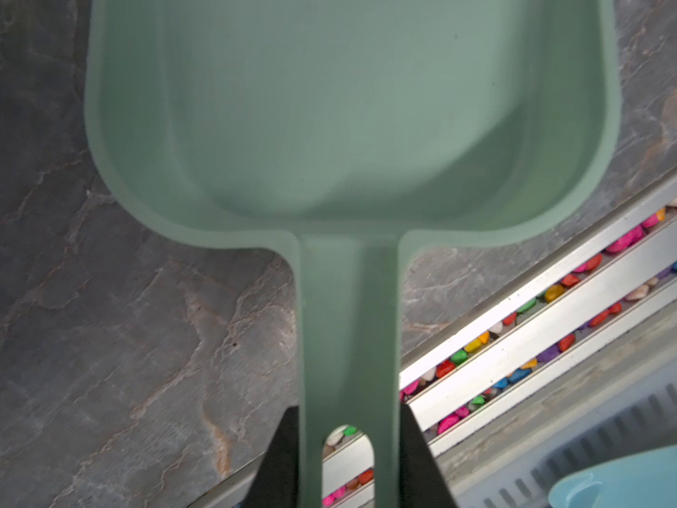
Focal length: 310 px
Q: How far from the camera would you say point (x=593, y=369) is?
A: ~17.4 centimetres
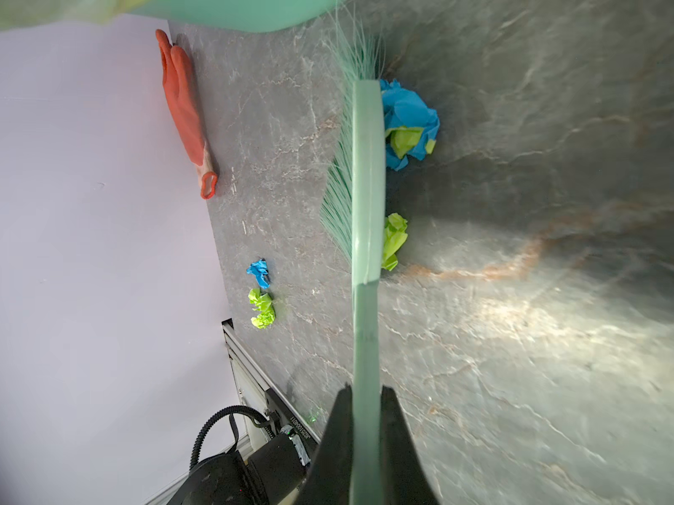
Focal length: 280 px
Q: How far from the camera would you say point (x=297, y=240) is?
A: ~27.3 centimetres
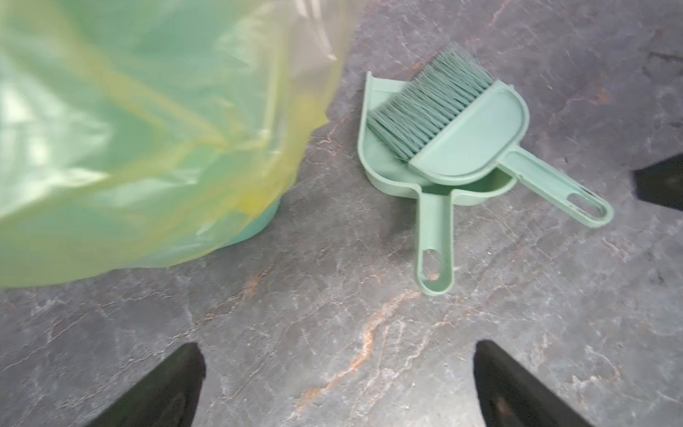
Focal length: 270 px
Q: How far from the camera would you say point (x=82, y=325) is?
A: ~25.1 centimetres
